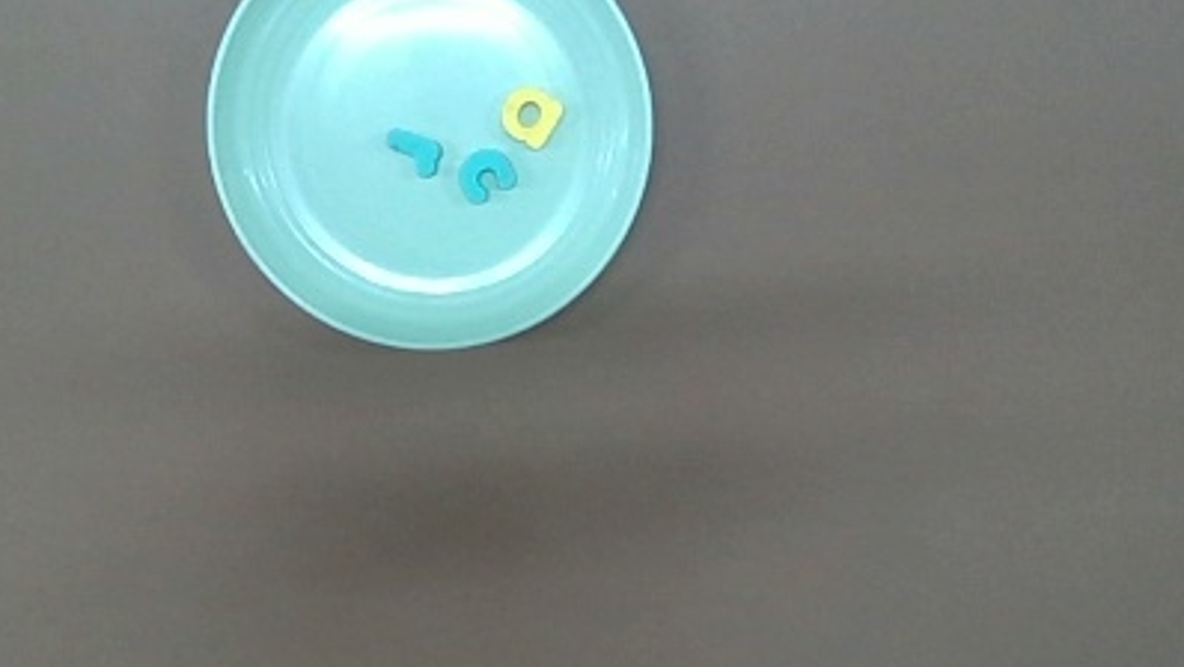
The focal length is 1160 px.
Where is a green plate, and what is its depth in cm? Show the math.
Pixel: (429, 99)
Edges: (209, 125), (650, 125)
Apparent span = 650 − 209 = 441 px
Actual span ≈ 19.6 cm
Depth = focal length × actual span ÷ apparent span = 1160 × 19.6 ÷ 441 = 51.6 cm
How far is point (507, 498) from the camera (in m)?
0.571
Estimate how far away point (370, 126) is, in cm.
52.9
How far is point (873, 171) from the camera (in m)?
0.536
